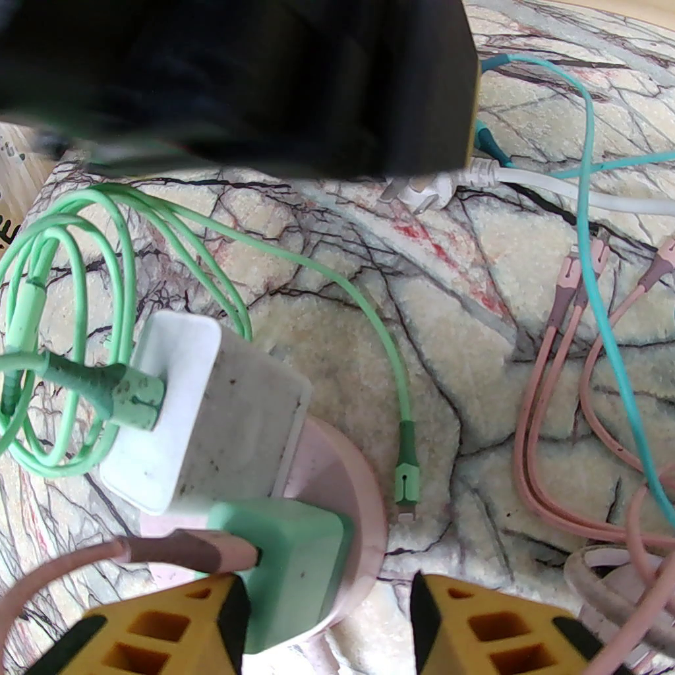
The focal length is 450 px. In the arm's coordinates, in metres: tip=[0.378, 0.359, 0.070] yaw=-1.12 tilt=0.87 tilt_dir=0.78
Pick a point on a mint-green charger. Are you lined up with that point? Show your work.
Mint-green charger: pixel (295, 561)
Where the gripper would land, going straight down: (408, 530)
Offset right in the image ≈ -0.014 m
Offset up in the image ≈ -0.001 m
Image right, in the arm's axes = (cos(yaw), sin(yaw)) = (cos(-1.12), sin(-1.12)) = (0.436, -0.900)
Image up, in the arm's axes = (-sin(yaw), cos(yaw)) = (0.900, 0.436)
Move = offset right · image right + offset up · image up = -0.014 · (0.436, -0.900) + (-0.001) · (0.900, 0.436) = (-0.007, 0.012) m
Target = tip + move = (0.378, 0.359) + (-0.007, 0.012) = (0.371, 0.371) m
Length of the move = √((-0.007)² + 0.012²) = 0.014 m
Lined up (within 0.02 m)? 0.014 < 0.02, so yes
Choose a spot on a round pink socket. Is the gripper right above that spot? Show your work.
Round pink socket: pixel (360, 487)
Where the gripper would land, going straight down: (408, 530)
Offset right in the image ≈ -0.010 m
Offset up in the image ≈ 0.018 m
Image right, in the arm's axes = (cos(yaw), sin(yaw)) = (cos(-1.12), sin(-1.12)) = (0.436, -0.900)
Image up, in the arm's axes = (-sin(yaw), cos(yaw)) = (0.900, 0.436)
Move = offset right · image right + offset up · image up = -0.010 · (0.436, -0.900) + 0.018 · (0.900, 0.436) = (0.012, 0.017) m
Target = tip + move = (0.378, 0.359) + (0.012, 0.017) = (0.390, 0.376) m
Length of the move = √(0.012² + 0.017²) = 0.021 m
Lined up (within 0.02 m)? 0.021 ≥ 0.02, so no
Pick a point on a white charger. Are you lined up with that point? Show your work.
White charger: pixel (196, 409)
Where the gripper would land, going straight down: (408, 530)
Offset right in the image ≈ -0.034 m
Offset up in the image ≈ 0.036 m
Image right, in the arm's axes = (cos(yaw), sin(yaw)) = (cos(-1.12), sin(-1.12)) = (0.436, -0.900)
Image up, in the arm's axes = (-sin(yaw), cos(yaw)) = (0.900, 0.436)
Move = offset right · image right + offset up · image up = -0.034 · (0.436, -0.900) + 0.036 · (0.900, 0.436) = (0.018, 0.046) m
Target = tip + move = (0.378, 0.359) + (0.018, 0.046) = (0.396, 0.405) m
Length of the move = √(0.018² + 0.046²) = 0.049 m
Lined up (within 0.02 m)? 0.049 ≥ 0.02, so no
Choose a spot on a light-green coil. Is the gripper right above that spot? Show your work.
Light-green coil: pixel (64, 330)
Where the gripper would land, going straight down: (408, 530)
Offset right in the image ≈ -0.241 m
Offset up in the image ≈ 0.117 m
Image right, in the arm's axes = (cos(yaw), sin(yaw)) = (cos(-1.12), sin(-1.12)) = (0.436, -0.900)
Image up, in the arm's axes = (-sin(yaw), cos(yaw)) = (0.900, 0.436)
Move = offset right · image right + offset up · image up = -0.241 · (0.436, -0.900) + 0.117 · (0.900, 0.436) = (0.000, 0.268) m
Target = tip + move = (0.378, 0.359) + (0.000, 0.268) = (0.378, 0.627) m
Length of the move = √(0.000² + 0.268²) = 0.268 m
Lined up (within 0.02 m)? 0.268 ≥ 0.02, so no
